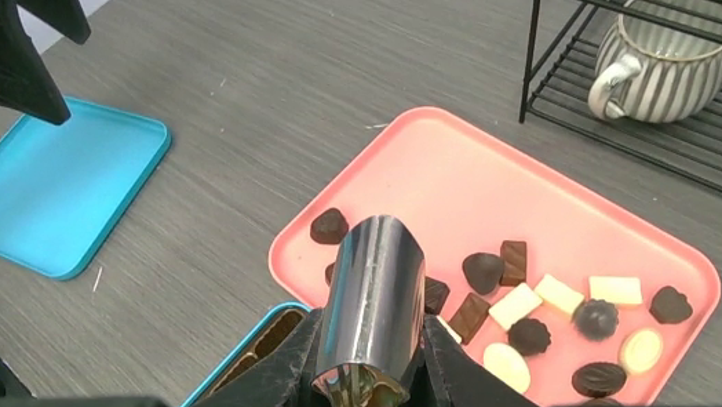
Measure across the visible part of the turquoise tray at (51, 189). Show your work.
Actual span ≈ 18.4 cm
Edges: (1, 256), (105, 107)
Apparent span = sqrt((105 - 1)^2 + (256 - 107)^2) = 182 px
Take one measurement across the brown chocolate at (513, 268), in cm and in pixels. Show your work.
Actual span ≈ 3.7 cm
Edges: (513, 240), (513, 286)
Apparent span = 286 - 240 = 46 px
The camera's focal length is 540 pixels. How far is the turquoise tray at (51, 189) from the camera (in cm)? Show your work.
Distance from the camera = focal length * actual span / apparent span = 540 * 18.4 / 182 = 54.6 cm
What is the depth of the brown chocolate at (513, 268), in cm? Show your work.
Distance from the camera = focal length * actual span / apparent span = 540 * 3.7 / 46 = 43.4 cm
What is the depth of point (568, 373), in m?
0.382
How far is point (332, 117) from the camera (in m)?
0.529
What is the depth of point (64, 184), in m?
0.538
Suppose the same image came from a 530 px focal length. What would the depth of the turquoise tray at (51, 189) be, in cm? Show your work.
Distance from the camera = focal length * actual span / apparent span = 530 * 18.4 / 182 = 53.6 cm
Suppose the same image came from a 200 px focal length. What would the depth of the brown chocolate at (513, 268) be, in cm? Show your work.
Distance from the camera = focal length * actual span / apparent span = 200 * 3.7 / 46 = 16.1 cm
